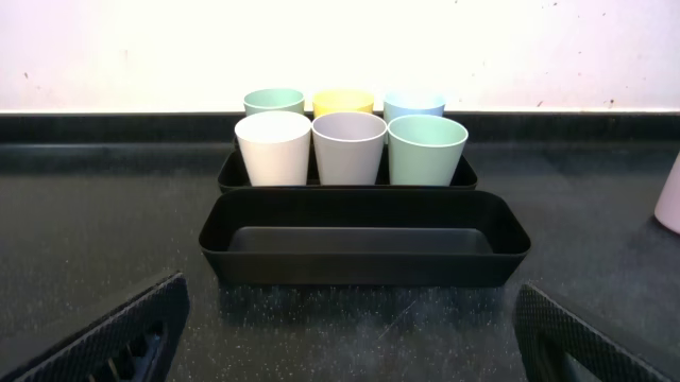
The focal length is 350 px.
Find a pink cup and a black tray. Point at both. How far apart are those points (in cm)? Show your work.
Pink cup: at (666, 211), depth: about 35.6 cm
Black tray: at (430, 237), depth: about 34.1 cm
Offset in the image plane: about 25.2 cm
Depth offset = 35.6 - 34.1 = 1.5 cm
Straight-line distance = sqrt(offset in the image plane^2 + depth offset^2) = sqrt(25.2^2 + 1.5^2) = 25.2 cm
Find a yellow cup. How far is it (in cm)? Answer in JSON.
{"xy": [324, 101], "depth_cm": 46.4}
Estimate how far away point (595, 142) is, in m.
0.53
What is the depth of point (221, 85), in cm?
50.3
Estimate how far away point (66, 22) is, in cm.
45.8
